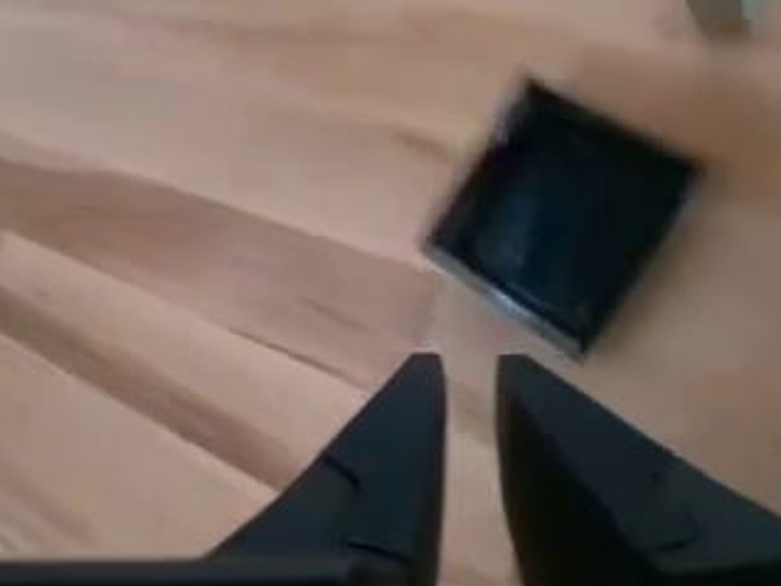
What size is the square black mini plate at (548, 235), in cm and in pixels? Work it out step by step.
True size: about 6.1 cm
Edge pixels: (503, 306), (617, 127)
Apparent size = sqrt((617 - 503)^2 + (306 - 127)^2) = 212 px
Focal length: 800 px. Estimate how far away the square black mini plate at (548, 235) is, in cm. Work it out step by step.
Depth = focal length * true size / apparent size = 800 * 6.1 / 212 = 23.0 cm
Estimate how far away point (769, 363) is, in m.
0.206
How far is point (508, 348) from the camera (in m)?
0.242
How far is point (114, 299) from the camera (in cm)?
33.0
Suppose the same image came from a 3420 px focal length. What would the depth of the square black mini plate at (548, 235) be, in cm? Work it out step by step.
Depth = focal length * true size / apparent size = 3420 * 6.1 / 212 = 98.4 cm
